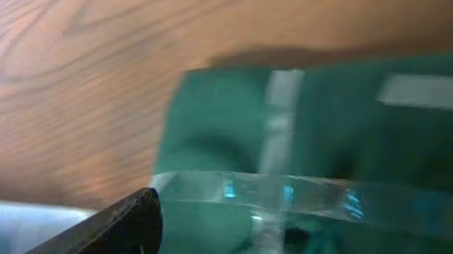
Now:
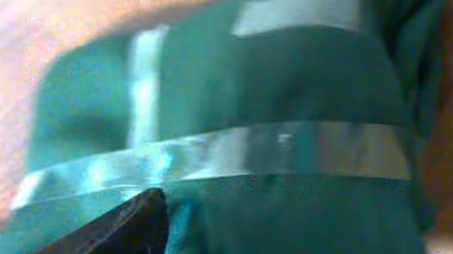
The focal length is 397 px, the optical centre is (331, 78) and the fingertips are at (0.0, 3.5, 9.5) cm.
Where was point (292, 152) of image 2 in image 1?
[425, 215]
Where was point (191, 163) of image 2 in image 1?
[325, 202]
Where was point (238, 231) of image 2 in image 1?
out of view
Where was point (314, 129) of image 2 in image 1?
[446, 200]
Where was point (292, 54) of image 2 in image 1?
[432, 130]
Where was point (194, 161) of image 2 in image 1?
[327, 201]
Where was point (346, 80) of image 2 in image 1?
out of view
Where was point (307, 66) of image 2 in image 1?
[445, 144]
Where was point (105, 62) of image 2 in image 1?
[241, 90]
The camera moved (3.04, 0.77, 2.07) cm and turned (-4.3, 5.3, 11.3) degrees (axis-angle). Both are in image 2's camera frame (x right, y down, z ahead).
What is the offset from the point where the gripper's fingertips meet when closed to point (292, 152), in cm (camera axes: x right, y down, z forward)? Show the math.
Match in image 1: (425, 215)
Lens distortion: small
Corrected for the turn = (425, 215) rotated by (4.3, -5.3, -11.3) degrees = (407, 164)
Shift in x = 407 − 292 = 115 px
Pixels from centre = 407 − 331 = 76 px
Depth = (focal length × move right − pixels from centre × move ahead) / shift = (397 × 3.04 − 76 × 2.07) / 115 = (1206.88 − 157.32) / 115 = 1049.56 / 115 = 9.1 cm
Right of the camera = (x − centre x) × depth / focal length = (292 − 331) × 9.1 / 397 = -0.9 cm
Down from the camera = (y − centre y) × depth / focal length = (152 − 78) × 9.1 / 397 = 1.7 cm
From the fingertips = (right, down, depth) − fingertips = (-0.9, 1.7, 9.1) − (0.0, 3.5, 9.5) = (-0.9, -1.8, -0.4) cm
Is that point where the fingertips would close? maybe
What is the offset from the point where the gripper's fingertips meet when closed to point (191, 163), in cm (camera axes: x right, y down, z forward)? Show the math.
Match in image 1: (325, 202)
Lens distortion: small
Corrected for the turn = (325, 202) rotated by (4.3, -5.3, -11.3) degrees = (310, 173)
Shift in x = 310 − 191 = 119 px
Pixels from centre = 310 − 331 = -21 px
Depth = (focal length × move right − pixels from centre × move ahead) / shift = (397 × 3.04 − (-21) × 2.07) / 119 = (1206.88 − (-43.47)) / 119 = 1250.35 / 119 = 10.5 cm
Right of the camera = (x − centre x) × depth / focal length = (191 − 331) × 10.5 / 397 = -3.7 cm
Down from the camera = (y − centre y) × depth / focal length = (163 − 78) × 10.5 / 397 = 2.2 cm
From the fingertips = (right, down, depth) − fingertips = (-3.7, 2.2, 10.5) − (0.0, 3.5, 9.5) = (-3.7, -1.3, 1.0) cm
Is that point where the fingertips would close? maybe
